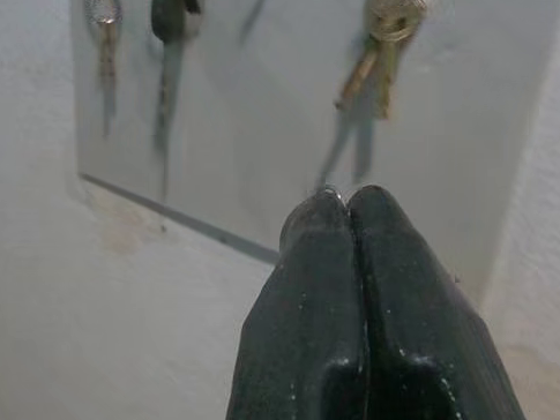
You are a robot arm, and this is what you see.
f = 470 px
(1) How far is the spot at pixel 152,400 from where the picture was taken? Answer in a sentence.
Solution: That's 37.0 centimetres.
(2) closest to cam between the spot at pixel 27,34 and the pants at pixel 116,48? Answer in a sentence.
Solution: I can't see the pants here.
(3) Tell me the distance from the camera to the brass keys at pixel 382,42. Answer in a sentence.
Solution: The camera is 18.8 centimetres from the brass keys at pixel 382,42.
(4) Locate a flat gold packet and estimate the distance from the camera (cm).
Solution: I can't tell, because I don't see any flat gold packet.
